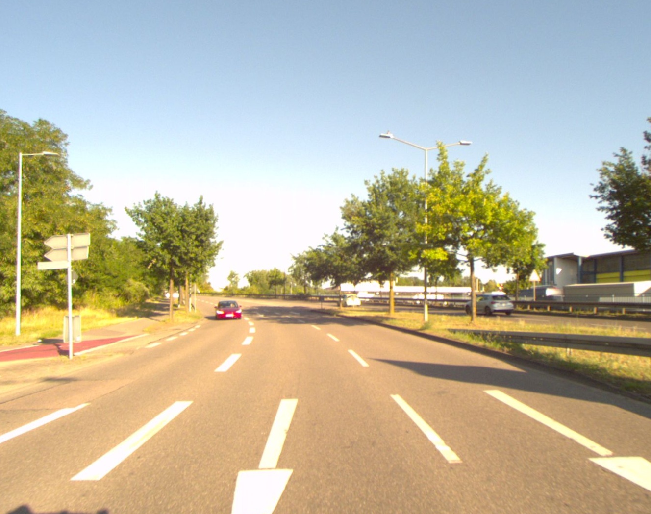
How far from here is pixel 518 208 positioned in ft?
63.1

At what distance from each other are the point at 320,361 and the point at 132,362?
5304mm

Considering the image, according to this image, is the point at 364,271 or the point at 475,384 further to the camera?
the point at 364,271

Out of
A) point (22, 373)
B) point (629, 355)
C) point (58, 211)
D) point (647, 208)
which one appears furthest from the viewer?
point (58, 211)

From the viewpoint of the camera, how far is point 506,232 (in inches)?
680

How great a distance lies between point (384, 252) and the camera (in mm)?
29595

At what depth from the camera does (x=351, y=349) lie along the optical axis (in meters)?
13.9

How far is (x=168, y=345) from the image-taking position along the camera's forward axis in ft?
53.9

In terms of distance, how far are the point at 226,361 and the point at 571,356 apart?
8500mm

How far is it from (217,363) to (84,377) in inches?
122

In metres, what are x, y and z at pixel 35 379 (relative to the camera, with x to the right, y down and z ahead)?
(-6.46, 2.74, 9.78)

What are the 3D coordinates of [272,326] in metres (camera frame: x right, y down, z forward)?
(-3.10, 4.13, 26.14)

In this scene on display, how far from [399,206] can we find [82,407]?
23464mm

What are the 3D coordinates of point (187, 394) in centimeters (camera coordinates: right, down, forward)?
(-249, 252, 793)

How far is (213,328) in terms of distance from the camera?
25.5 meters

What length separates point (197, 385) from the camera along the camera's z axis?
8.71 metres

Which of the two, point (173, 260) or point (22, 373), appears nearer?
point (22, 373)

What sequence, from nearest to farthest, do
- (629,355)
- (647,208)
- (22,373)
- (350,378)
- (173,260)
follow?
(629,355)
(350,378)
(22,373)
(647,208)
(173,260)

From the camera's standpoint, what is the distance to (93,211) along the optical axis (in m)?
35.3

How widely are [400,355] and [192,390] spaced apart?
608 centimetres

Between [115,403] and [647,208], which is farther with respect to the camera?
[647,208]

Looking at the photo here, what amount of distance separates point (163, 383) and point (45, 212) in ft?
82.6

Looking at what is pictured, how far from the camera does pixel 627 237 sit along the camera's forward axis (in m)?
22.8
